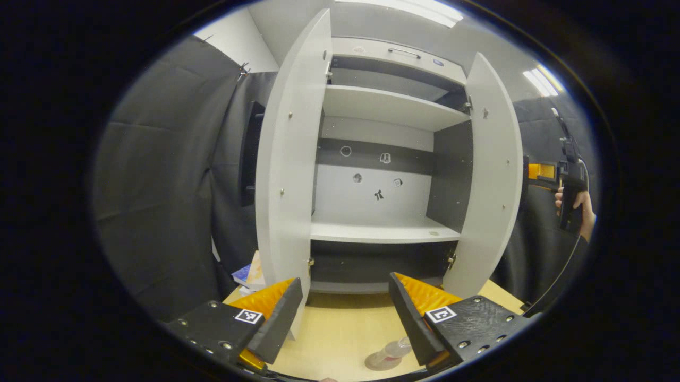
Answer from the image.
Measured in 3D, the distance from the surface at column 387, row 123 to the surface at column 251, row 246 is 1042 millimeters.
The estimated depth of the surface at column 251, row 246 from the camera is 871 millimeters.
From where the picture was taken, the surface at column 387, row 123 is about 663 millimeters away.
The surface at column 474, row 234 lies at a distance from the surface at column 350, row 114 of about 667 millimeters.
